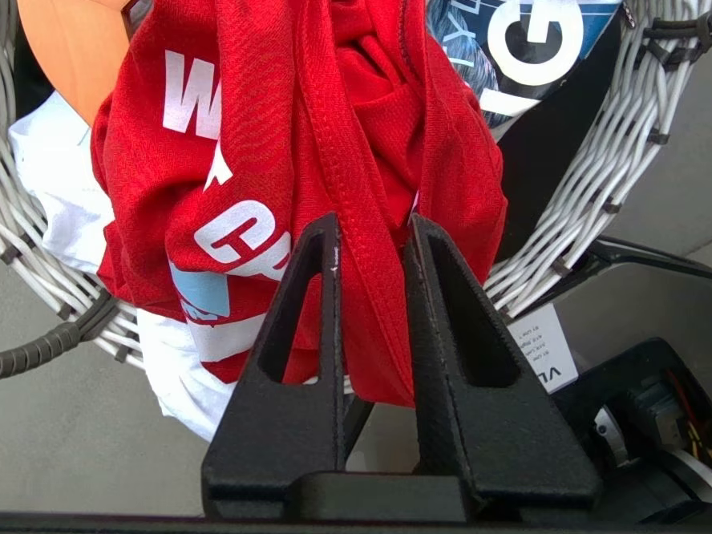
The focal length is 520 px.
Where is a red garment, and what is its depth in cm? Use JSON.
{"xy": [355, 138], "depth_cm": 15.4}
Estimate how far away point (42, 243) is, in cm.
26.2
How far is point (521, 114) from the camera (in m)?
0.261
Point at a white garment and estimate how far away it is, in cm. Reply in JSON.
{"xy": [49, 135], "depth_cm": 25.6}
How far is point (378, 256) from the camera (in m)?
0.158
